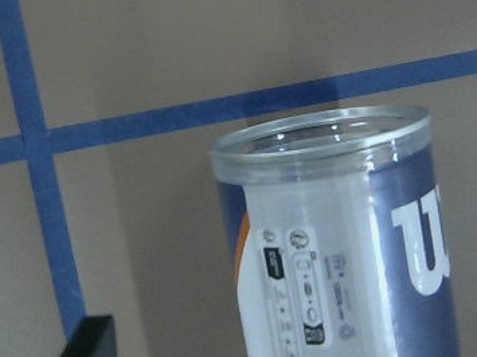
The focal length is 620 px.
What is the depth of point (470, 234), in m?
0.265
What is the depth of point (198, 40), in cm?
24.6
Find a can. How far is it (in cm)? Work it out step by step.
Location: (331, 196)
Edge pixels: (237, 288), (447, 258)
Apparent size = sqrt((447 - 237)^2 + (288 - 258)^2) = 212 px
True size ≈ 6.8 cm
Distance from the camera = focal length * true size / apparent size = 620 * 6.8 / 212 = 19.9 cm
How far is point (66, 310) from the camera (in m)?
0.248
